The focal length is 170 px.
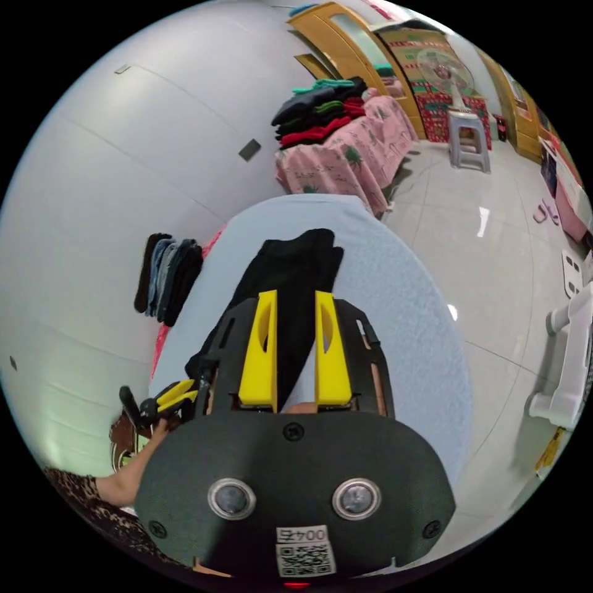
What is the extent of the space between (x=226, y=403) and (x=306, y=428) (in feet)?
0.11

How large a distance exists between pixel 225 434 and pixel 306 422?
0.087 ft

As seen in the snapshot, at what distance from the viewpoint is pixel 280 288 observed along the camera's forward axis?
352 mm

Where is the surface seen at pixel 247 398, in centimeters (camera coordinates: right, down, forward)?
(-1.9, 3.8, 5.9)

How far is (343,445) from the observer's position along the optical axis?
0.04 meters

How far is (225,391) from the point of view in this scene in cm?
6.1

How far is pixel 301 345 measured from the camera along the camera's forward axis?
0.28 meters

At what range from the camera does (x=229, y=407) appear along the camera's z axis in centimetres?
5.5

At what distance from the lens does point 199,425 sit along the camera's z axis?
4.4 cm

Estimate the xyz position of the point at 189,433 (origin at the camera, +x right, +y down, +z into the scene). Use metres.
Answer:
(-0.035, 0.044, 0.041)

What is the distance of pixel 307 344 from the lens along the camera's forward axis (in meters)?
0.27

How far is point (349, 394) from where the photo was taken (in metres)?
0.06

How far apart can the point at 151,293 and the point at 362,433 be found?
1.00 m

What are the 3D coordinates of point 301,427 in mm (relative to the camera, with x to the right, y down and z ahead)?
(2, 41, 47)

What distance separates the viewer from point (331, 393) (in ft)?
0.20
